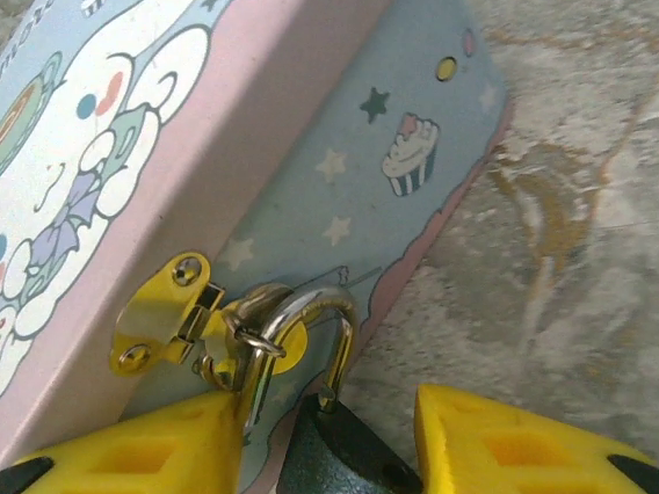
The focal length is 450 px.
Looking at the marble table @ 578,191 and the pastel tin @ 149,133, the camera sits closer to the pastel tin.
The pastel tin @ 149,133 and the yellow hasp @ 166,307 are 2.8 centimeters apart.
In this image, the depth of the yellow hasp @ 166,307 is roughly 7.3 centimeters.
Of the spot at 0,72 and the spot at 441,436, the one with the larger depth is the spot at 0,72.
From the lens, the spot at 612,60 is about 10.9 centimeters away.
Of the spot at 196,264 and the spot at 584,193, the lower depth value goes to the spot at 196,264.
